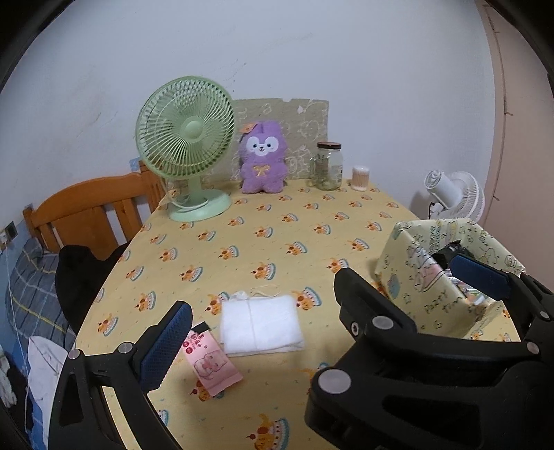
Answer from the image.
Point (449, 189) is at a depth of 598 mm.
The image puts the pink packet at pixel (211, 360) at a depth of 193 mm.
The image puts point (279, 91) at a depth of 544 mm.
Looking at point (349, 390) and point (151, 113), the camera sits closer to point (349, 390).
Of the two, point (251, 181) and point (325, 320), the one nearest the camera is point (325, 320).
